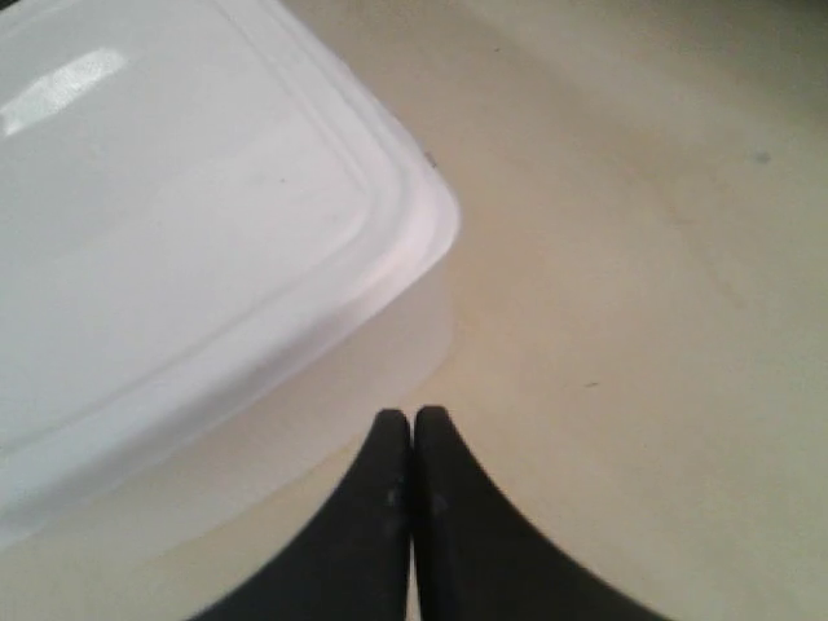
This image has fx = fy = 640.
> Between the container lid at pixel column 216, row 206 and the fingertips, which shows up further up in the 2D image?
The container lid at pixel column 216, row 206 is further up in the 2D image.
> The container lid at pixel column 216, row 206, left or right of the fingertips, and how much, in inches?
Roughly 2.7 in to the left for the container lid at pixel column 216, row 206.
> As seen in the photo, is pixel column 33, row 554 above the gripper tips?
No.
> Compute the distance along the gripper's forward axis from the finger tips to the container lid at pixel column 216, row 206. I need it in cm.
12.8 cm in the pointing direction.
